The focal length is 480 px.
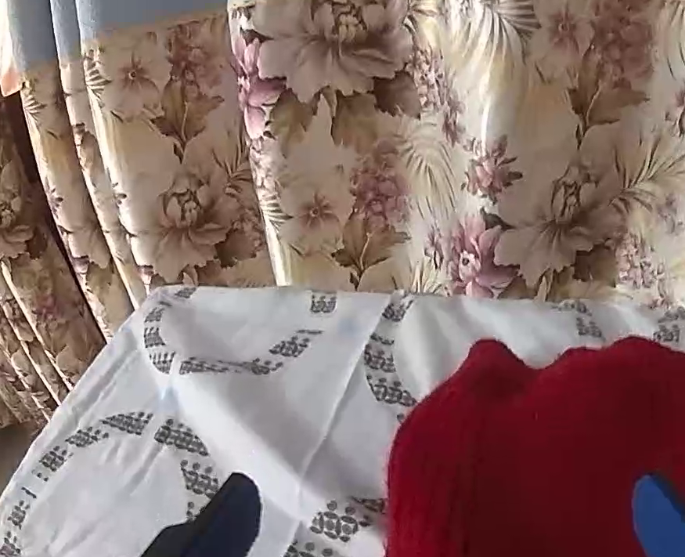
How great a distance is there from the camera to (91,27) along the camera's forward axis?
1.446ft

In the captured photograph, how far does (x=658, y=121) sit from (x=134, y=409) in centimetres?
53.6

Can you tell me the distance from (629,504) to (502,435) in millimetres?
59

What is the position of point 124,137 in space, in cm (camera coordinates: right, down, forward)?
(-26.1, -16.8, 51.1)

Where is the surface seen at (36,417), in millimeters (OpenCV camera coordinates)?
(-898, 350, 1134)

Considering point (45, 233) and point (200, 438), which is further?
point (45, 233)

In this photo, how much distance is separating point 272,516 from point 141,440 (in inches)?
4.65

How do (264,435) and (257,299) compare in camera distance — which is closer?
(264,435)

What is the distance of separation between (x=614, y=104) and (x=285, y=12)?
13.68 inches

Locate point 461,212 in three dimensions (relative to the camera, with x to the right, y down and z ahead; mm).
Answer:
(116, -67, 467)

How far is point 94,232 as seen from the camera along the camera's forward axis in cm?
65.6

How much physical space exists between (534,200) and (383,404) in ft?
0.860

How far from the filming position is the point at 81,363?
97.1cm

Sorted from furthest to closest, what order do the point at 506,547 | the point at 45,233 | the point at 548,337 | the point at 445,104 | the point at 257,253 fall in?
the point at 45,233 → the point at 257,253 → the point at 445,104 → the point at 548,337 → the point at 506,547

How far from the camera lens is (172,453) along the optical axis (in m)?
0.277

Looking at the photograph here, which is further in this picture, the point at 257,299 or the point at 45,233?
the point at 45,233

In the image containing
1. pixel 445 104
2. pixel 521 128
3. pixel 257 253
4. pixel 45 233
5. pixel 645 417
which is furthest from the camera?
pixel 45 233

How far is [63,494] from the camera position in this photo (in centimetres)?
25.9

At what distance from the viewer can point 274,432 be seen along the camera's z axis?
0.902 feet

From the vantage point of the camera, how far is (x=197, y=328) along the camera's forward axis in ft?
1.235

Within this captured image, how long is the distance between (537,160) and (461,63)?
114mm

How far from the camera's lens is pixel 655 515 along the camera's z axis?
0.263ft

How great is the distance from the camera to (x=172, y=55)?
0.522 m
